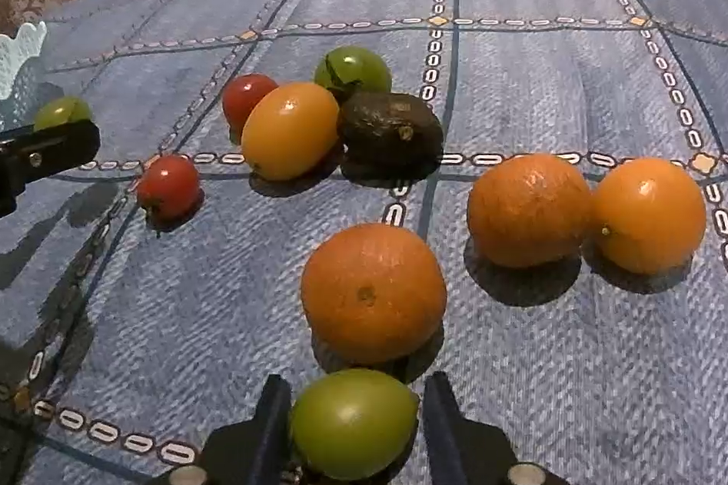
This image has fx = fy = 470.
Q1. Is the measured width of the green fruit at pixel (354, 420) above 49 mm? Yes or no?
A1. No

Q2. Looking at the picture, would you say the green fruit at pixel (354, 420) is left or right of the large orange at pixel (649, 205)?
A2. Left

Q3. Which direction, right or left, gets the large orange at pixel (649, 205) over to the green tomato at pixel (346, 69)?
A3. Left

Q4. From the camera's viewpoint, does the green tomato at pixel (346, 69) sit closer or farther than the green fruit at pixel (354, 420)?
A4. Farther

